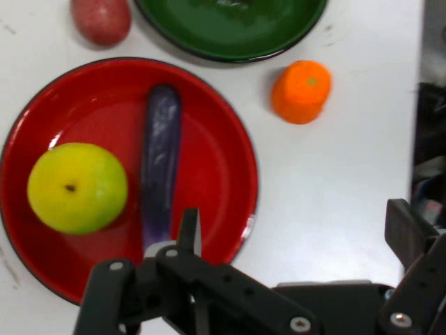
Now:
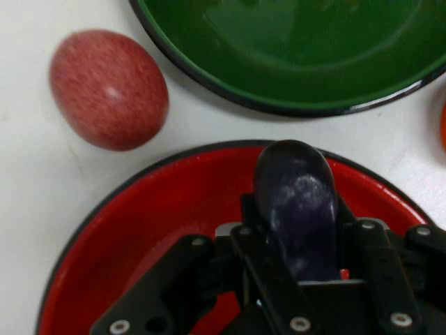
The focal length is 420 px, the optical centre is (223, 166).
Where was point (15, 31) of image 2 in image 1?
out of view
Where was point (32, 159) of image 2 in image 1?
[41, 39]
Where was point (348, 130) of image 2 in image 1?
[223, 77]
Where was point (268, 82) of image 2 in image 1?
[187, 35]
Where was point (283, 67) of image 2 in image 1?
[197, 31]
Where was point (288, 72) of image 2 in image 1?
[199, 34]
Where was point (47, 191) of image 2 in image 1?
[44, 59]
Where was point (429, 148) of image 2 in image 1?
[262, 99]
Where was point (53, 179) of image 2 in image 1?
[50, 53]
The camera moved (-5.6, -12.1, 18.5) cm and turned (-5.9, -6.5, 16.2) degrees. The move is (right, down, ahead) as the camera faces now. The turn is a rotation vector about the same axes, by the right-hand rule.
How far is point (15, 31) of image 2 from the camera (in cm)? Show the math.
In image 1: out of view, so can't triangulate
Depth ≈ 25.6 cm
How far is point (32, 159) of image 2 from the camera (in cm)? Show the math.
In image 1: (41, 39)
Lens distortion: small
Corrected for the turn = (41, 39) rotated by (5.9, 6.5, -16.2) degrees = (57, 47)
Shift in y = 47 - 159 = -112 px
Pixels from centre = 47 - 166 = -119 px
Depth = (focal length · move down - pixels from centre · move ahead) / shift = (420 · (-12.1) - (-119) · 18.5) / (-112) = (-5082 - (-2201.5)) / (-112) = -2880.5 / (-112) = 25.7 cm
